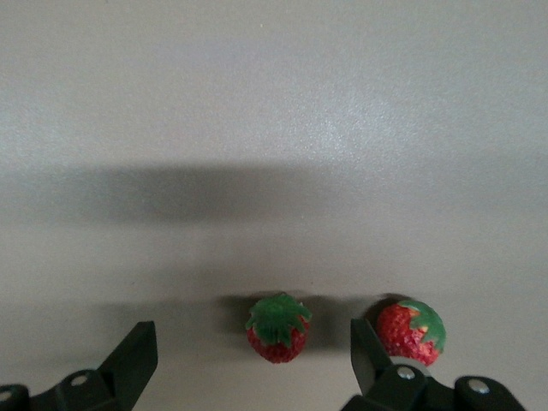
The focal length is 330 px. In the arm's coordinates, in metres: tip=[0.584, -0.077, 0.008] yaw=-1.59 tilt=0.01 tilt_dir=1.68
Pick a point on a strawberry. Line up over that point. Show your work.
Strawberry: at (276, 325)
Going straight down, the gripper lands at: (254, 327)
Error right in the picture ≈ 0.011 m
Error up in the picture ≈ 0.005 m
Picture right, in the arm's axes = (cos(yaw), sin(yaw)) = (cos(-1.59), sin(-1.59)) = (-0.019, -1.000)
Picture up, in the arm's axes = (-sin(yaw), cos(yaw)) = (1.000, -0.019)
Move = error right × picture right + error up × picture up = 0.011 × (-0.019, -1.000) + 0.005 × (1.000, -0.019) = (0.005, -0.011) m
Target = tip + move = (0.584, -0.077) + (0.005, -0.011) = (0.589, -0.088) m
Length of the move = √(0.005² + (-0.011)²) = 0.012 m
Already lined up (within 0.02 m)? 0.012 < 0.02, so yes
